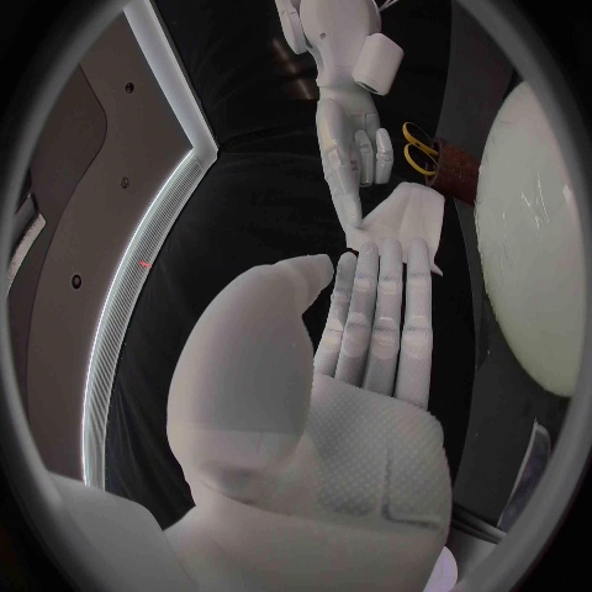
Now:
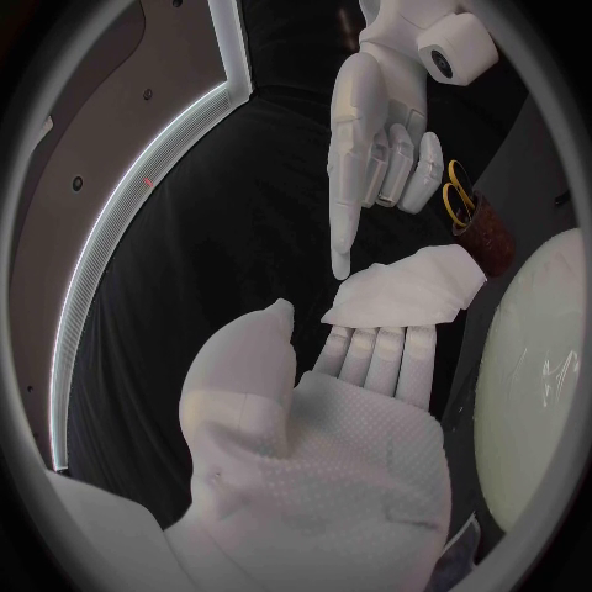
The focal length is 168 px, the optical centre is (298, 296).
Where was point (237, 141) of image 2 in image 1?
[216, 198]
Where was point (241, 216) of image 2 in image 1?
[236, 264]
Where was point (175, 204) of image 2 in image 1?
[173, 275]
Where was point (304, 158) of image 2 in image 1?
[279, 190]
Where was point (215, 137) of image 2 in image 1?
[195, 202]
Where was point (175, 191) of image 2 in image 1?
[170, 263]
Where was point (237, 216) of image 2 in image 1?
[233, 265]
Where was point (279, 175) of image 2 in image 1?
[261, 214]
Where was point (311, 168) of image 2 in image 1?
[288, 195]
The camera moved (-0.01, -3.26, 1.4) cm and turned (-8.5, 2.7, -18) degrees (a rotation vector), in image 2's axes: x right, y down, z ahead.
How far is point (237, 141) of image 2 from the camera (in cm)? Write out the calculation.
Same point in image 1: (216, 198)
Lens distortion: too large to triangulate
Estimated depth ≈ 83.5 cm
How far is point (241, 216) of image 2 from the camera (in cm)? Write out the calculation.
Same point in image 1: (236, 264)
Lens distortion: too large to triangulate
Estimated depth ≈ 69.6 cm
